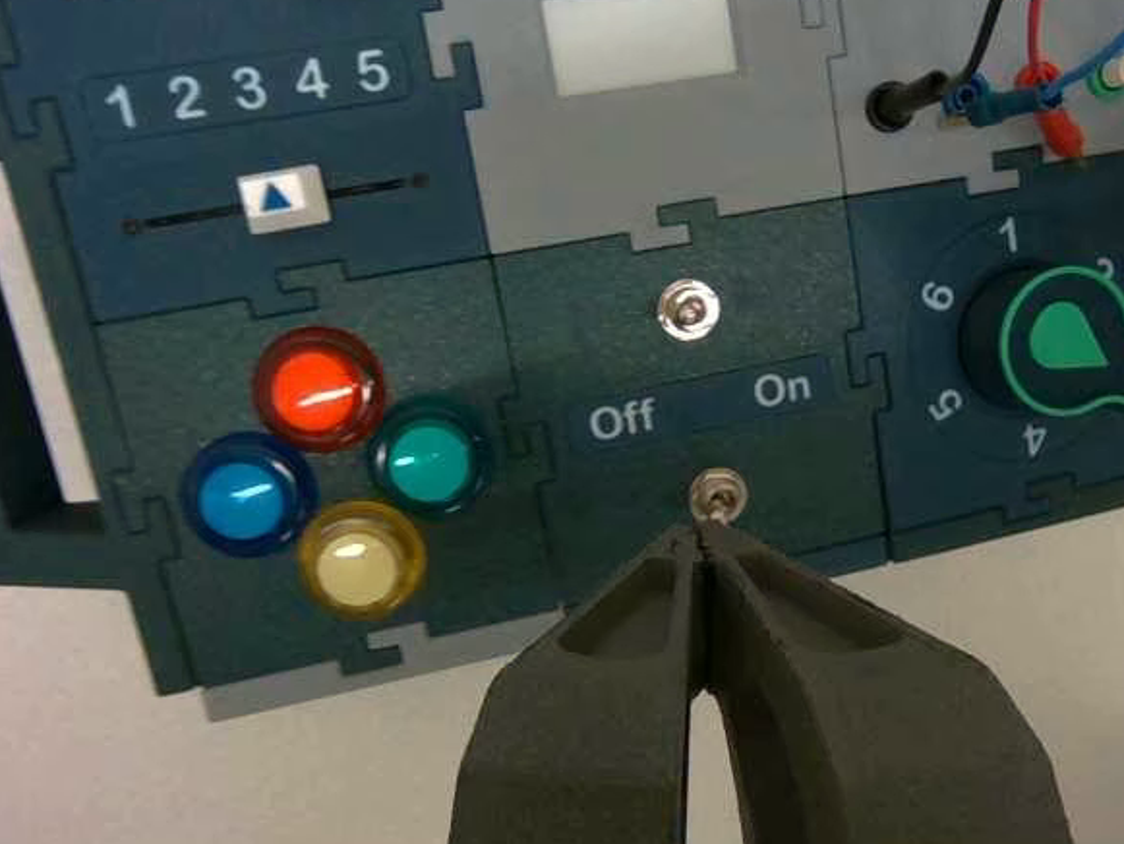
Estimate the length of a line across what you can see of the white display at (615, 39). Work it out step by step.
Actual size ≈ 4.9 cm
Edges: (547, 48), (731, 25)
Size in the image = √((731 − 547)² + (48 − 25)²) = 185 px
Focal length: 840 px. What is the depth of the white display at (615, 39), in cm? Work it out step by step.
Distance from the camera = focal length × actual size ÷ size in the image = 840 × 4.9 ÷ 185 = 22.2 cm
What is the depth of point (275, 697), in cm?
22.5
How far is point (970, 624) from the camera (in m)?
0.36
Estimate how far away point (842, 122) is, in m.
0.23
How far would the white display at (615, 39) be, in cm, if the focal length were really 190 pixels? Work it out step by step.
Distance from the camera = focal length × actual size ÷ size in the image = 190 × 4.9 ÷ 185 = 5.0 cm
